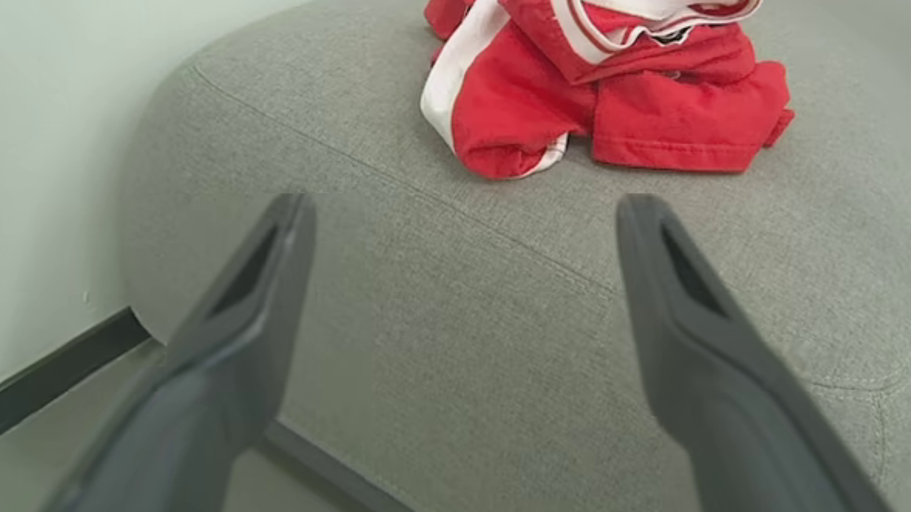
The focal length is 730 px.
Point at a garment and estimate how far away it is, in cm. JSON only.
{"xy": [597, 50], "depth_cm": 41.5}
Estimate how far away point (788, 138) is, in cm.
52.7
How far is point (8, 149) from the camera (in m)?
0.484
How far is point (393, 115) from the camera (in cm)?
46.8
